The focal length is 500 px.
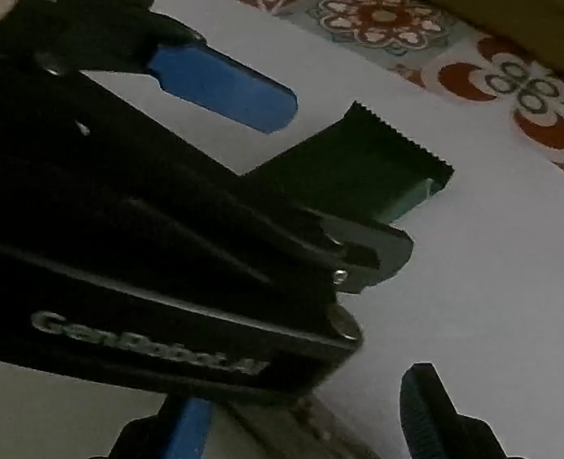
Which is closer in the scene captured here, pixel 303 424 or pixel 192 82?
pixel 303 424

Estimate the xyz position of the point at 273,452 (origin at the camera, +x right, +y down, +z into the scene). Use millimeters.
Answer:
(-3, 57, 119)

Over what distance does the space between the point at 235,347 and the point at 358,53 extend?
20.7 centimetres

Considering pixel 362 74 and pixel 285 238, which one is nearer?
pixel 285 238

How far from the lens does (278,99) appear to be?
0.564 ft

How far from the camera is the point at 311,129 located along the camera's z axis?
202mm

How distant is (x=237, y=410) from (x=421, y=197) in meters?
0.100

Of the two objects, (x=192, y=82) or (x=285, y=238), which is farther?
(x=192, y=82)

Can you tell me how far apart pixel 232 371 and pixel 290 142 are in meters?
0.137

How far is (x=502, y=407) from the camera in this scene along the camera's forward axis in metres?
0.129

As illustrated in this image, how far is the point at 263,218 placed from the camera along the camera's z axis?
82 mm

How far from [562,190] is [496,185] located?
0.033 m

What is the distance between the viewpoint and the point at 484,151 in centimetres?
19.8

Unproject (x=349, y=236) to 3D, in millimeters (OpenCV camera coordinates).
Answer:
(16, 2, 114)

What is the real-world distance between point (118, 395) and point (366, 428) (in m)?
0.070

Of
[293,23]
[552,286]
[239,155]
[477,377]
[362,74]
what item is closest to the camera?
[477,377]

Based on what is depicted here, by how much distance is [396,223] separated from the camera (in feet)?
0.565

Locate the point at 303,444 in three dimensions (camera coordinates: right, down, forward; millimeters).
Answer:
(5, 51, 111)

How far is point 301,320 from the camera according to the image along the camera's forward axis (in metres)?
0.073

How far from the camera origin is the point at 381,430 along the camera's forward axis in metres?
0.126

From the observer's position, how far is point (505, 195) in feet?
0.598

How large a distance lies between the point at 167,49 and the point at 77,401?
0.347 feet

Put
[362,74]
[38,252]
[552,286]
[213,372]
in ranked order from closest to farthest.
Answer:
[38,252], [213,372], [552,286], [362,74]
